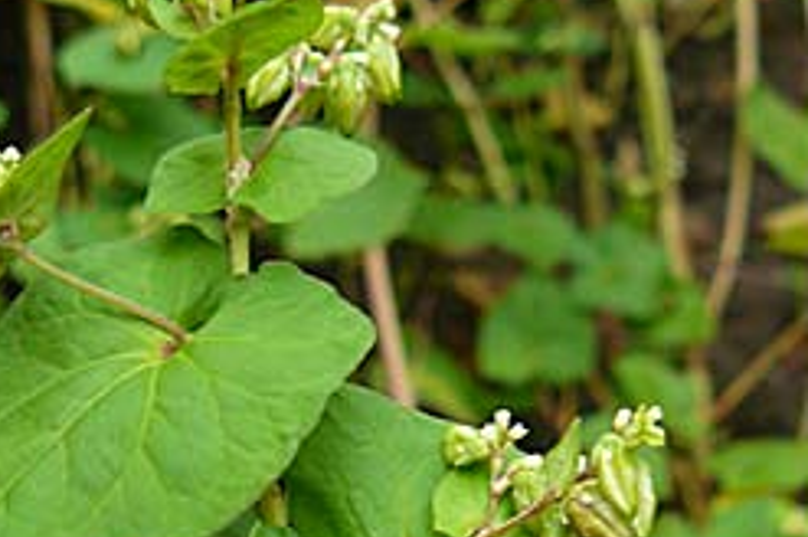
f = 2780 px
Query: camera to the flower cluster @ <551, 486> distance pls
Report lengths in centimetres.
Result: 26.9 cm
